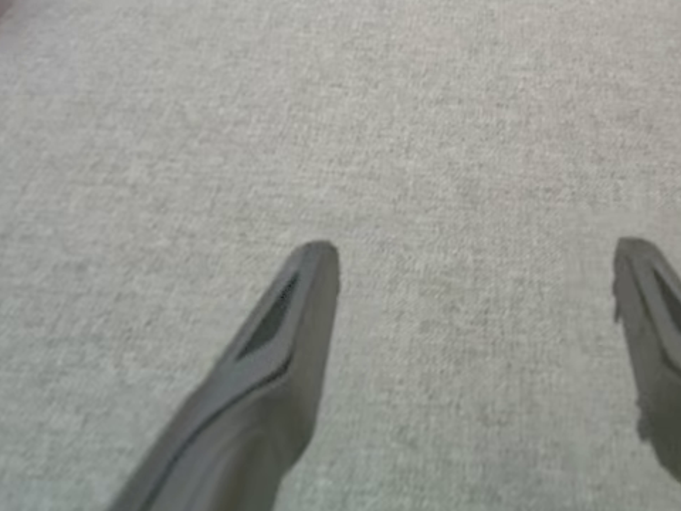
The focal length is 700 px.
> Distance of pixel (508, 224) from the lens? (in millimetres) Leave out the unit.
168
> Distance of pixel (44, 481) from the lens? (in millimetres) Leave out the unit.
140
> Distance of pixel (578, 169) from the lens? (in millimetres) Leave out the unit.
180
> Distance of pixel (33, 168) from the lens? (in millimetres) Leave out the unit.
189
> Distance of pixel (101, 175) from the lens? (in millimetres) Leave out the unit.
187
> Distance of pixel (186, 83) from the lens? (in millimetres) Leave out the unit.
211
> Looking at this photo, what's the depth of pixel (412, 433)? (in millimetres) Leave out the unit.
138
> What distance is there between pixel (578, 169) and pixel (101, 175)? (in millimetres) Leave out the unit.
123
